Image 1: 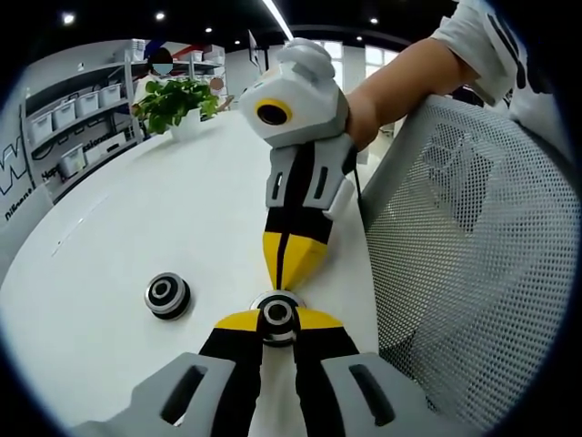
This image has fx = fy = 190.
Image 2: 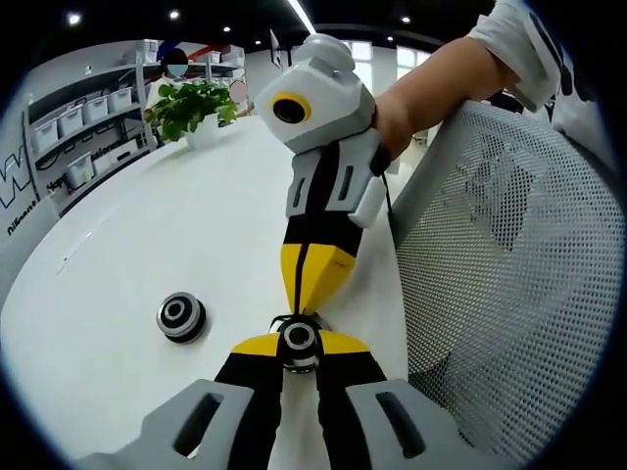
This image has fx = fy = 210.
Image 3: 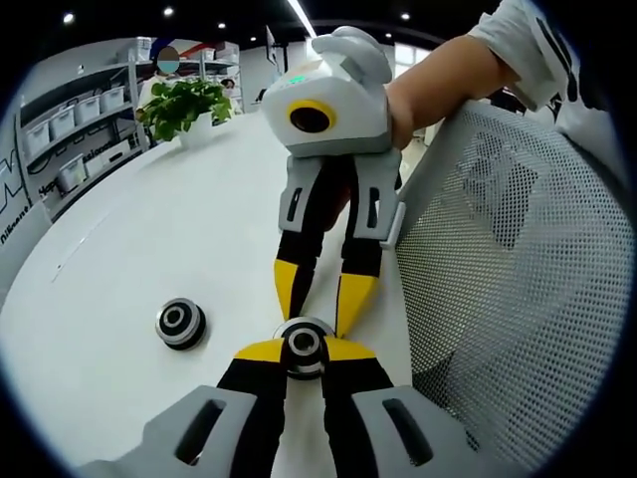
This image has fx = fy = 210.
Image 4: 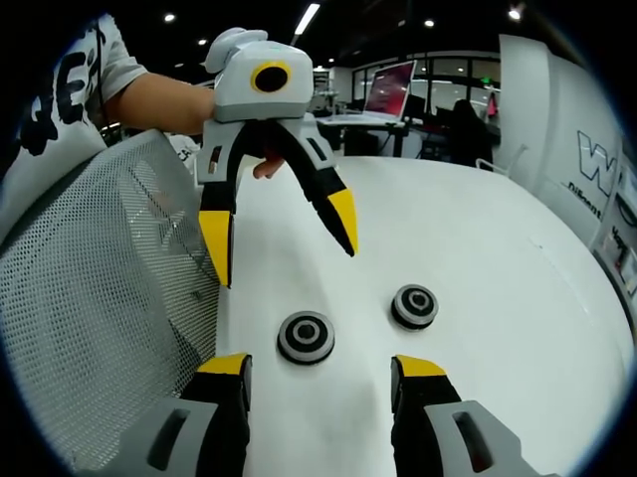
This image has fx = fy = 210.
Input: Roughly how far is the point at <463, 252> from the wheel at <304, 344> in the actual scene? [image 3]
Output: 6.2 inches
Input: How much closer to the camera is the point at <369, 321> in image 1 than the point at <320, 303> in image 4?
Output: 2.3 inches
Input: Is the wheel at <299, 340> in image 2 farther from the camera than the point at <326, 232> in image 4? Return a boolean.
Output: False
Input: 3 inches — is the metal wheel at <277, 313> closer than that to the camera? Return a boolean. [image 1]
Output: False
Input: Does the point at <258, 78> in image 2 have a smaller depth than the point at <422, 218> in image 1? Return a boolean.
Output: False
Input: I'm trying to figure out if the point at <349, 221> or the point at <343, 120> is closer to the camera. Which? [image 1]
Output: The point at <343, 120>
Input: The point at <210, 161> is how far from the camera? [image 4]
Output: 4.8 inches
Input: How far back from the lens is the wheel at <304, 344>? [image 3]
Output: 5.0 inches
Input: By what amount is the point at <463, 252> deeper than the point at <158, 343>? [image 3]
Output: 1.2 inches
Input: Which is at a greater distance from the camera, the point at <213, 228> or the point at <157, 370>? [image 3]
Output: The point at <213, 228>
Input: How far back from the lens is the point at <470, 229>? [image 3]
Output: 6.1 inches
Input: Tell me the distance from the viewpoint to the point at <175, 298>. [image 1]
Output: 5.0 inches
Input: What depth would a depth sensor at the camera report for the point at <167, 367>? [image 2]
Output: 4.3 inches
